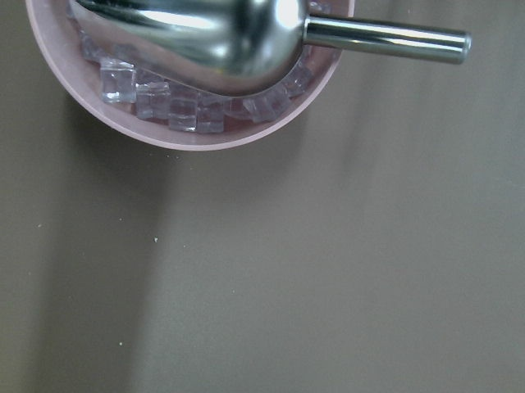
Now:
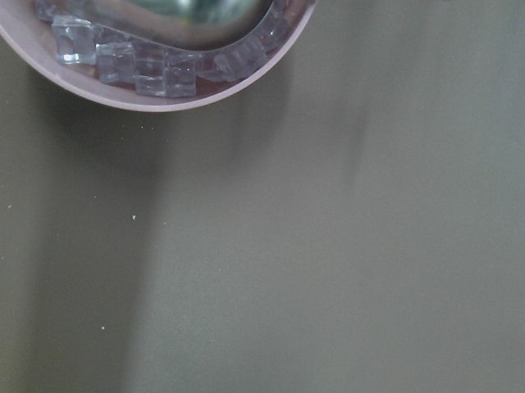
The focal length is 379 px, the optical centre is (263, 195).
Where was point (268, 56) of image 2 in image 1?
[292, 101]
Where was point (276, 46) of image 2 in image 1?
[300, 92]
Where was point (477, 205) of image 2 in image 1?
[474, 239]
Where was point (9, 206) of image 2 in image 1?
[39, 225]
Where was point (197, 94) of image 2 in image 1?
[224, 131]
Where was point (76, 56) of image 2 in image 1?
[117, 94]
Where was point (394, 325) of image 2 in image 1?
[395, 349]
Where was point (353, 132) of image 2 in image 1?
[363, 167]
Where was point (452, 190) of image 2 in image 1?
[452, 224]
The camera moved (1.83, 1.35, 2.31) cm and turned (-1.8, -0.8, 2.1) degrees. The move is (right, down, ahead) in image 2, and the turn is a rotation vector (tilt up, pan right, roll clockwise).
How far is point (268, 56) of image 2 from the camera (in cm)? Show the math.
In image 1: (292, 101)
Lens distortion: small
Corrected for the turn = (292, 101) rotated by (1.8, 0.8, -2.1) degrees = (294, 87)
Parallax in y = 87 - 56 = 31 px
Pixels from centre = 87 - 195 = -108 px
Depth = (focal length × move down - pixels from centre × move ahead) / parallax = (379 × 1.35 - (-108) × 2.31) / 31 = (511.65 - (-249.48)) / 31 = 761.13 / 31 = 24.6 cm
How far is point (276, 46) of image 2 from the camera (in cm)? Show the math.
In image 1: (300, 92)
Lens distortion: small
Corrected for the turn = (300, 92) rotated by (1.8, 0.8, -2.1) degrees = (302, 78)
Parallax in y = 78 - 46 = 32 px
Pixels from centre = 78 - 195 = -117 px
Depth = (focal length × move down - pixels from centre × move ahead) / parallax = (379 × 1.35 - (-117) × 2.31) / 32 = (511.65 - (-270.27)) / 32 = 781.92 / 32 = 24.4 cm
